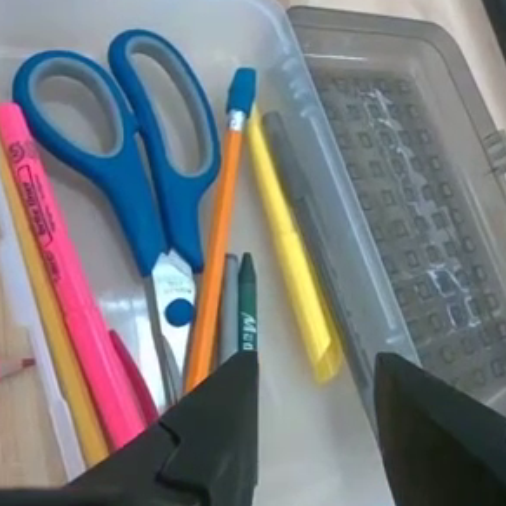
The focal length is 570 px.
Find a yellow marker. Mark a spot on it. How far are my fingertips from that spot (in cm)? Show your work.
Where the fingertips would meet: pixel (318, 374), depth ≈ 10.9 cm
Yellow marker: pixel (310, 310), depth ≈ 23.0 cm
Forward = object depth - fingertip depth = 23.0 - 10.9 = 12.1 cm
Right of the fingertips ≈ 0.8 cm
Down from the fingertips ≈ -0.5 cm
Straight-line distance = √(forward² + right² + down²) = √(12.1² + 0.8² + (-0.5)²) = 12.1 cm
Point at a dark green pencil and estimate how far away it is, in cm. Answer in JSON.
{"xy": [249, 301], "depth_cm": 22.3}
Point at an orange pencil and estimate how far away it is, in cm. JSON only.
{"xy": [240, 93], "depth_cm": 24.1}
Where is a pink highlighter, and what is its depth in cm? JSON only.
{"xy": [110, 386], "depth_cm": 18.2}
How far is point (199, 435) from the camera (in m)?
0.071
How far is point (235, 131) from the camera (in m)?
0.234
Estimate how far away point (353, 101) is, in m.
0.306
